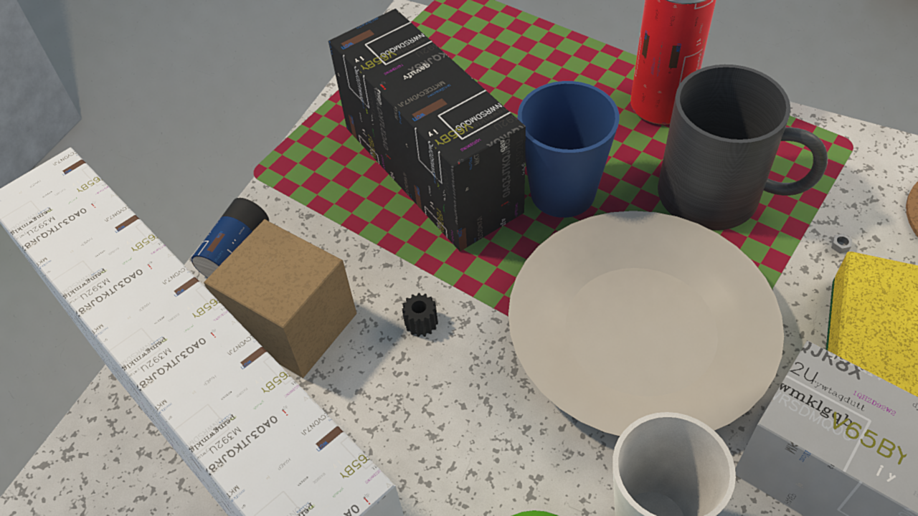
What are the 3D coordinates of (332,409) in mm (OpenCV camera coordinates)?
(-88, 106, 616)

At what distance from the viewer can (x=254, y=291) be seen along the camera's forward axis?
1.949 feet

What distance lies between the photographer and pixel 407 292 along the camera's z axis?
671 millimetres

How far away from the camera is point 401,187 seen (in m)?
0.730

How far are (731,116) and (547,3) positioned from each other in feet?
5.682

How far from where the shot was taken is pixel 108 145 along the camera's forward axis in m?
2.102

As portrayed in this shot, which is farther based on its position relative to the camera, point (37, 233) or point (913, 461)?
point (913, 461)

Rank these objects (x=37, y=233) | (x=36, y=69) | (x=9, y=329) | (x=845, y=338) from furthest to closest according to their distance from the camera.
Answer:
(x=36, y=69) → (x=9, y=329) → (x=845, y=338) → (x=37, y=233)

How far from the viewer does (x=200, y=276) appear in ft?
2.265

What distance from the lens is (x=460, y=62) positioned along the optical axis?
0.822 m

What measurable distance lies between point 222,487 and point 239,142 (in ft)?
5.896

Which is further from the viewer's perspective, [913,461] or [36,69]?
[36,69]

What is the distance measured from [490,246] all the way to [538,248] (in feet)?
0.151

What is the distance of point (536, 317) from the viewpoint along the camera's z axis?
2.088 ft

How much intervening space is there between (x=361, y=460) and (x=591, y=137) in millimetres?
392

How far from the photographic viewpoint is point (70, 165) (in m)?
0.495

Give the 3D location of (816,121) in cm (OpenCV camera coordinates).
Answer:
(30.6, -11.7, 75.6)
